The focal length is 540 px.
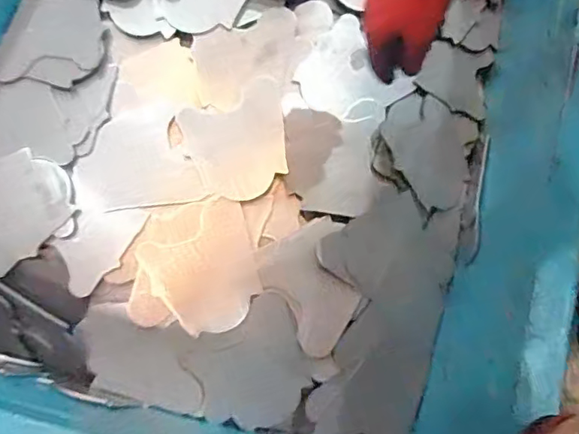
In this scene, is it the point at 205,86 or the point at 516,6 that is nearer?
the point at 205,86

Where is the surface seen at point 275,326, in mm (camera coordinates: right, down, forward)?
(-16, 125, 615)

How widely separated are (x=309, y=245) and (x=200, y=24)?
30.5 cm

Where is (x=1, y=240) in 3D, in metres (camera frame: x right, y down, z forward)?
(-0.318, 0.026, 0.583)

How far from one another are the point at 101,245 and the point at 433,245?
1.310 ft

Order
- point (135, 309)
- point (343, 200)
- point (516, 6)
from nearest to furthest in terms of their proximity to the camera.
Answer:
point (135, 309)
point (343, 200)
point (516, 6)

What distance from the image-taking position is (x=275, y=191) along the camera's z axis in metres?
0.64

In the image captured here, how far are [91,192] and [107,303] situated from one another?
0.417 ft

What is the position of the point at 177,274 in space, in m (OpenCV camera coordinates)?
(-0.125, 0.064, 0.599)

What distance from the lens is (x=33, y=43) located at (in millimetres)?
621

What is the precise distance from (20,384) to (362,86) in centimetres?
51.8

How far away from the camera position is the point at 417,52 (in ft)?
1.59

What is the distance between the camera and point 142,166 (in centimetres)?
62.1

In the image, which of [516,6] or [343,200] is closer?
[343,200]

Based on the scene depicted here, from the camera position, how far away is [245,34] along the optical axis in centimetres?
67.0

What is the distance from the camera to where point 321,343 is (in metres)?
0.62

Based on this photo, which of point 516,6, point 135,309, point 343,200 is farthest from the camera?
point 516,6

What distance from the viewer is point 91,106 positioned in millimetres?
623

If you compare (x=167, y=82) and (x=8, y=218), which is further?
(x=167, y=82)

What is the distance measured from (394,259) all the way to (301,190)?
0.466 ft

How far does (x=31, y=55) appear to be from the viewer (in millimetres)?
619

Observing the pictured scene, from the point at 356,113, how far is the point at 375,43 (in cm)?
21.0

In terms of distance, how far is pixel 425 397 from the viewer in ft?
2.14
